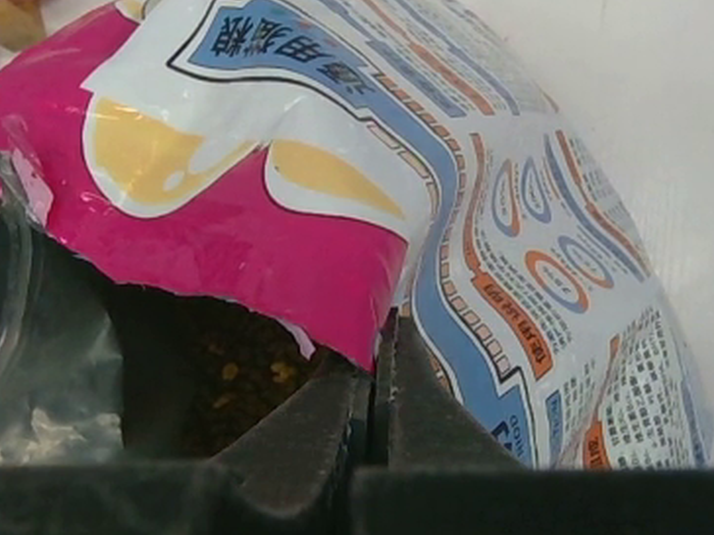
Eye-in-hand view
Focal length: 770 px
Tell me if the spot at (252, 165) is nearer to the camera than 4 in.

Nope.

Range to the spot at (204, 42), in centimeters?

19 cm.

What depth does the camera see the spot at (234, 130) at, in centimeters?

17 cm.

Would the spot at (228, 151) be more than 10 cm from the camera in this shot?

Yep.

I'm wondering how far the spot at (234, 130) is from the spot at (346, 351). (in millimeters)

67 mm.

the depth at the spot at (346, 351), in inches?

5 in.

